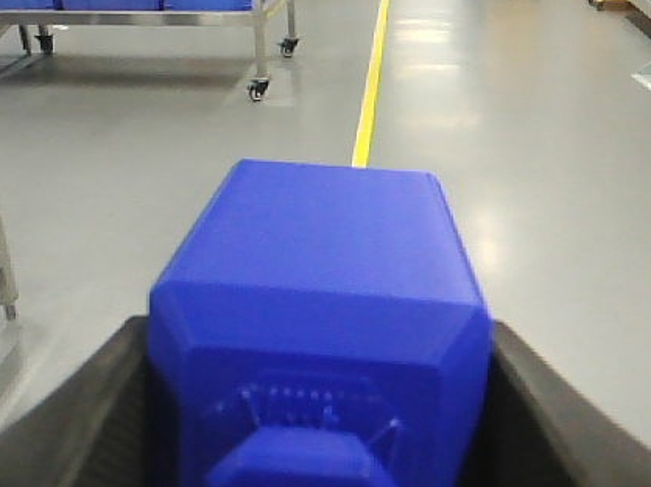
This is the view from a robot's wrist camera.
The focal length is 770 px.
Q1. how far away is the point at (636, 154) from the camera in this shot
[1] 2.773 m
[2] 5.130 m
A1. 1

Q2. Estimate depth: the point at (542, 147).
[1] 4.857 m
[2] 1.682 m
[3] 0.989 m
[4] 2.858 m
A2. 4

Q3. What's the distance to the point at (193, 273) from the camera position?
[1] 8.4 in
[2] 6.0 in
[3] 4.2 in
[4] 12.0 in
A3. 3

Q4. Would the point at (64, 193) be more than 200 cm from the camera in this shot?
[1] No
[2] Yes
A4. 2

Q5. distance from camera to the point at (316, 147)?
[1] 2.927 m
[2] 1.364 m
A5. 1

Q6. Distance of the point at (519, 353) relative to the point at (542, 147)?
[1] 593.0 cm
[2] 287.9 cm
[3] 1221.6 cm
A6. 2

